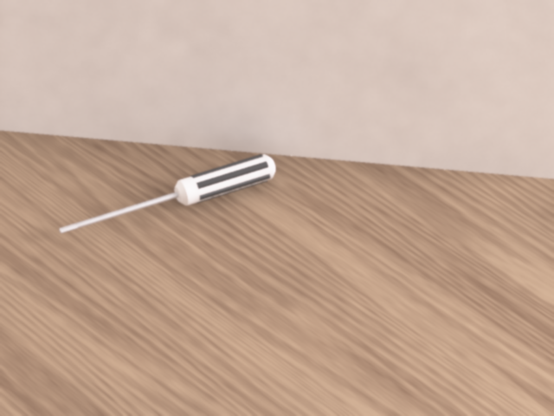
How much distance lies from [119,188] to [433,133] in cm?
18.0

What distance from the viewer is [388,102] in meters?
1.285

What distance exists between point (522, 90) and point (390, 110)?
0.248 ft

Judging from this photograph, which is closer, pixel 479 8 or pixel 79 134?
pixel 479 8

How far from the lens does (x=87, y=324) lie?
120.8 centimetres

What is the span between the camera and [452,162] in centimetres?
130.6

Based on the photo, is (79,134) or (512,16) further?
(79,134)

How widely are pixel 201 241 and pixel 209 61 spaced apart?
0.338ft

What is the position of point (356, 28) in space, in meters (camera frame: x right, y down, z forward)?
(0.043, -0.098, 1.255)

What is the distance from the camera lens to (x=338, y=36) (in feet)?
4.137

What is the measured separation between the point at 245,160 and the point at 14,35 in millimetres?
148

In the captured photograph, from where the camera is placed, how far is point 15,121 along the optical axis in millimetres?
1331

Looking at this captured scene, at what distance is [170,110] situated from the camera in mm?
1310

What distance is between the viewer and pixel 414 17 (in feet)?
4.087

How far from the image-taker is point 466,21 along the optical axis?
124.3 centimetres

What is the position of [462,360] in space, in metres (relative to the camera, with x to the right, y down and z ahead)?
(0.096, 0.079, 1.188)

